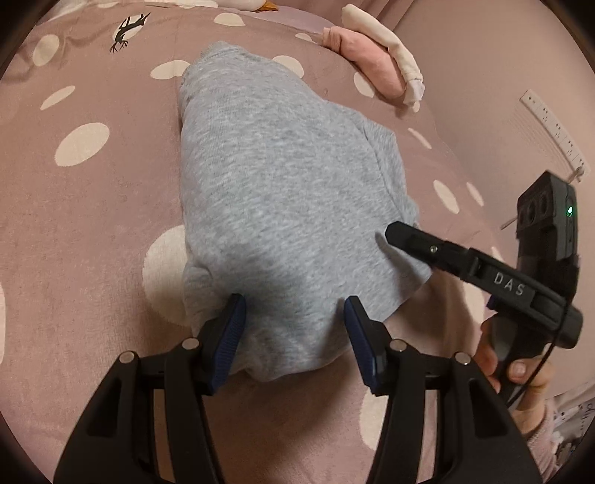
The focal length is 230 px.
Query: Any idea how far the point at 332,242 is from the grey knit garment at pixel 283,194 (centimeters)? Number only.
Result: 4.0
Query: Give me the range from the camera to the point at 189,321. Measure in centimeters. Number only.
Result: 11.4
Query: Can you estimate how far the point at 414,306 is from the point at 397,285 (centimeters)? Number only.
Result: 4.3
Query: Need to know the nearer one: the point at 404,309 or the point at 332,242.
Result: point at 332,242
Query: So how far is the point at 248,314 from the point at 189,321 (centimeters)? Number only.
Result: 3.8
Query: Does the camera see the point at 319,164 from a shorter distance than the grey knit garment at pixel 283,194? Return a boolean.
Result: false
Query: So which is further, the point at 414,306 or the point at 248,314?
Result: point at 414,306
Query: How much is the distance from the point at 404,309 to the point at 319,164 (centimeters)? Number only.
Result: 13.6
